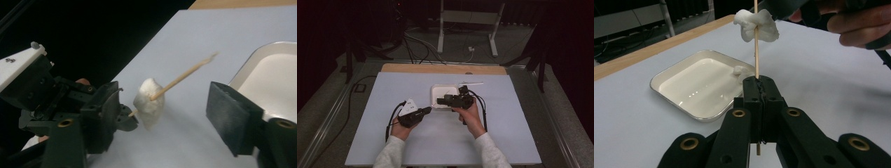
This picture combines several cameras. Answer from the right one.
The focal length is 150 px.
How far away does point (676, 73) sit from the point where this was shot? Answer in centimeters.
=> Somewhere near 30.2cm.
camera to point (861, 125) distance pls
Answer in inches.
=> Looks like 8.8in.
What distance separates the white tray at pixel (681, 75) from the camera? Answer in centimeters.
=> Its depth is about 30.2cm.
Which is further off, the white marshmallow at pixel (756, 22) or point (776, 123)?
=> I think the white marshmallow at pixel (756, 22).
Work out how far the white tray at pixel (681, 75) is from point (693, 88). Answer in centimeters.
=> They're about 4.9cm apart.
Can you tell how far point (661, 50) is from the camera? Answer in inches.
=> Point (661, 50) sits about 16.6in away.
